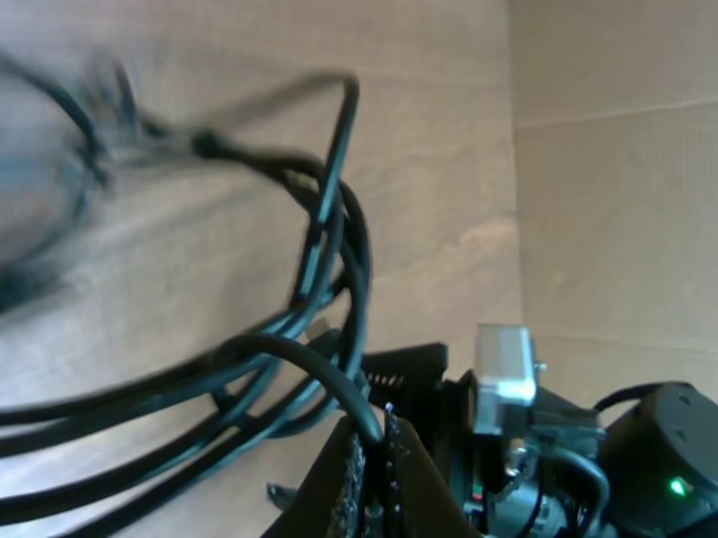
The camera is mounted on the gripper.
Kindly provide the distance between pixel [663, 339] and pixel [74, 183]. In cm, please. A rough figure will do. Answer: 85
Work out how far pixel [33, 138] is from the camera's viewpoint. In cm, please. A rough figure will do. Answer: 26
Roughly how far is pixel [455, 326] from pixel [415, 59] in the actual scene? In cm, please. A rough figure will do. Answer: 35
What's the length of the vector from pixel [33, 138] to pixel [418, 193]? In cm, please. A rough figure will do. Answer: 40
40 cm: is pixel [415, 59] farther than that from the camera? Answer: Yes.
Please tell me whether pixel [663, 339] or pixel [103, 123] is farther from the camera. Answer: pixel [663, 339]
I need to know if pixel [74, 183] is closer than 18 cm to the camera. Answer: No.
Which of these is closer to the viewer: pixel [418, 193] or pixel [455, 326]? Answer: pixel [418, 193]
